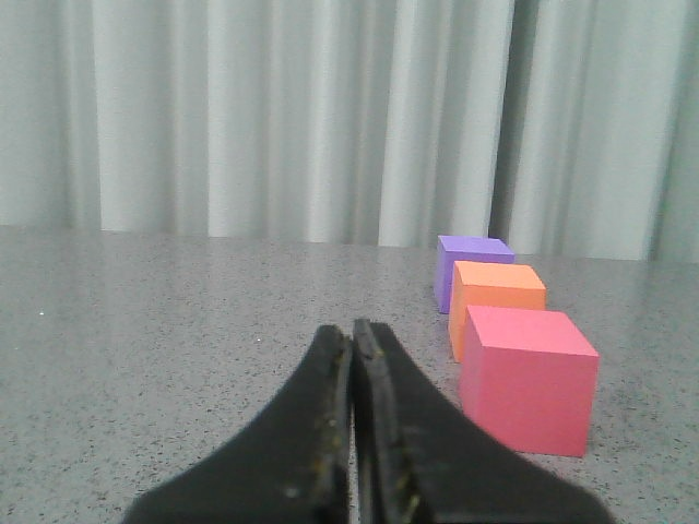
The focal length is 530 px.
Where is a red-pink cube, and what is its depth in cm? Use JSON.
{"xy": [530, 365], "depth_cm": 28.3}
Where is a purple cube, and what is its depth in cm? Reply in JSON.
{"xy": [452, 248], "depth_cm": 48.7}
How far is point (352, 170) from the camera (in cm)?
72.4
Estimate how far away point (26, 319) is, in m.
0.43
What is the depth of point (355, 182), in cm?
73.3
